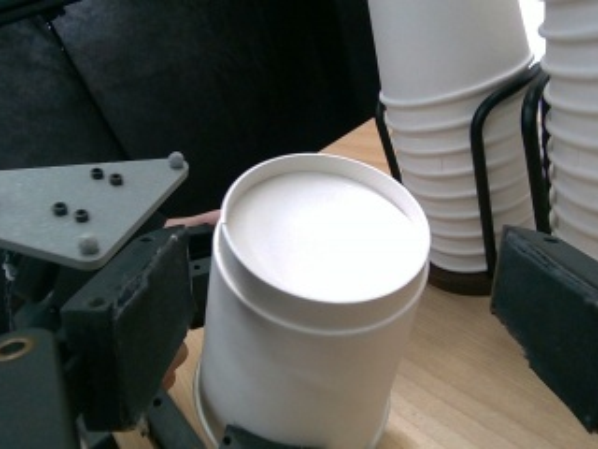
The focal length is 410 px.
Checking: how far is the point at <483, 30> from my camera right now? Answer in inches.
7.7 in
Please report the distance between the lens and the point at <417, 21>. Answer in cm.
20.1 cm
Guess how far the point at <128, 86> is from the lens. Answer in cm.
109.9 cm
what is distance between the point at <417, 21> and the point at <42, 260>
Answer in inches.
7.7 in
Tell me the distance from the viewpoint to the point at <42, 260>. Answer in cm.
13.5 cm
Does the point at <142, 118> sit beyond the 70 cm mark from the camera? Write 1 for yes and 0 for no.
1
